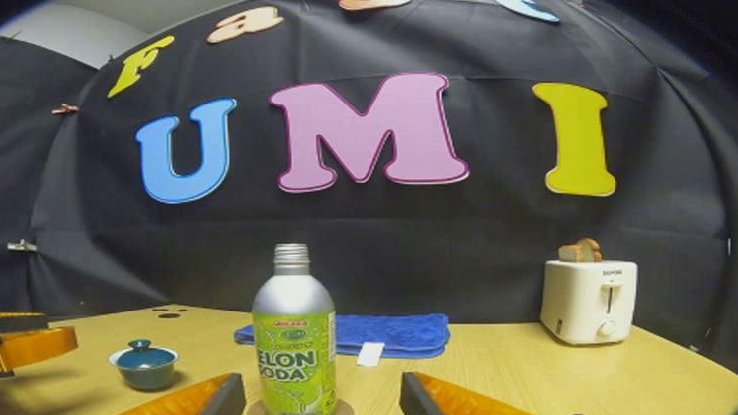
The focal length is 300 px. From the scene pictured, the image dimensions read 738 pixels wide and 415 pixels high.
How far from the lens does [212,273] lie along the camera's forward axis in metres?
0.626

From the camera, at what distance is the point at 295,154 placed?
58.7 cm

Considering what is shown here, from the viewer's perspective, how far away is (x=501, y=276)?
534 millimetres

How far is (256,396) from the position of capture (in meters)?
0.239

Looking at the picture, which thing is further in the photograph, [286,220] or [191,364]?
[286,220]

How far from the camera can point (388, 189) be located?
56.5 centimetres

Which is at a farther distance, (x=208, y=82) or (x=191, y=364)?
(x=208, y=82)

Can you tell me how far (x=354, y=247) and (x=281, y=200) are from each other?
18.2 cm

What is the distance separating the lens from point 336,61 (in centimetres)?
57.6

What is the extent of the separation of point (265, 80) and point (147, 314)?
0.709 meters

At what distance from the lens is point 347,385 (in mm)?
285

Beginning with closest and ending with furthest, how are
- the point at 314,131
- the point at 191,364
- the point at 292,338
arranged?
1. the point at 292,338
2. the point at 191,364
3. the point at 314,131

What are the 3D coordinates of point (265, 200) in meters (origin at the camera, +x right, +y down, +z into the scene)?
(-0.210, -0.022, 0.601)

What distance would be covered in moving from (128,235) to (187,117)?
0.393 m

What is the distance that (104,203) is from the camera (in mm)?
562

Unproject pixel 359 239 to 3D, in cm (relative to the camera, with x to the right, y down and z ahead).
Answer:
(-1.9, 6.9, 57.4)

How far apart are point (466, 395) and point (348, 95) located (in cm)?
59.3

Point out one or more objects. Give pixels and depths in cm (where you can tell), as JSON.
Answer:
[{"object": "light wooden table", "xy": [611, 373]}, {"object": "black cloth wall", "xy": [381, 244], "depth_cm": 56.9}]
